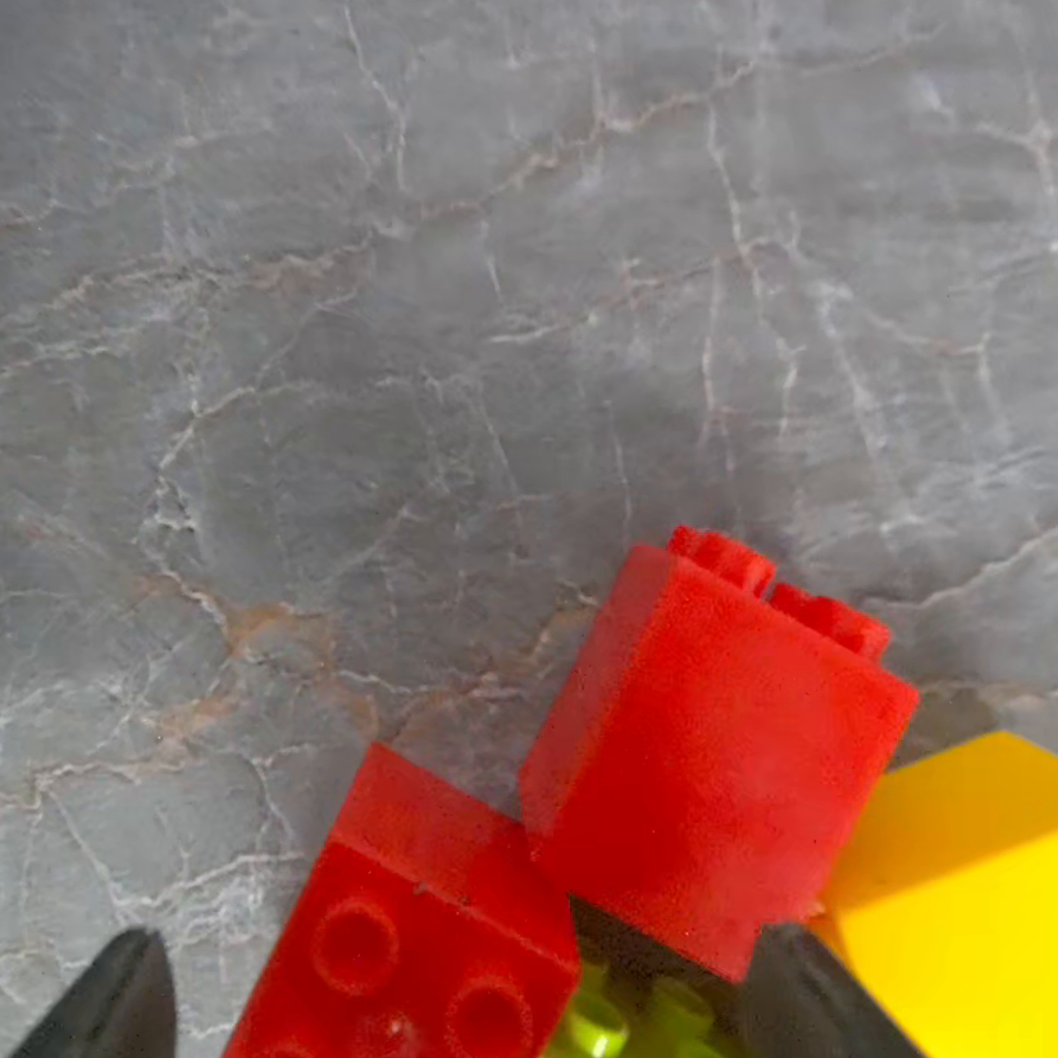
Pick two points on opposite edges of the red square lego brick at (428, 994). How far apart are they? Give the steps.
Actual span ≈ 3.0 cm
Edge pixels: (287, 925), (540, 1050)
Span in the image = √((540 - 287)² + (1050 - 925)²) = 282 px
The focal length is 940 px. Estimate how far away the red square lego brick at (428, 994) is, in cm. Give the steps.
Distance from the camera = focal length × actual span / span in the image = 940 × 3.0 / 282 = 10.0 cm
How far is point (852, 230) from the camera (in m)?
0.14
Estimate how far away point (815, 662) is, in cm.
10.8
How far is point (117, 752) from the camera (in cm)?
14.3
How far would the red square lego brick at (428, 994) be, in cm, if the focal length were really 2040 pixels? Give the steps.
Distance from the camera = focal length × actual span / span in the image = 2040 × 3.0 / 282 = 21.7 cm
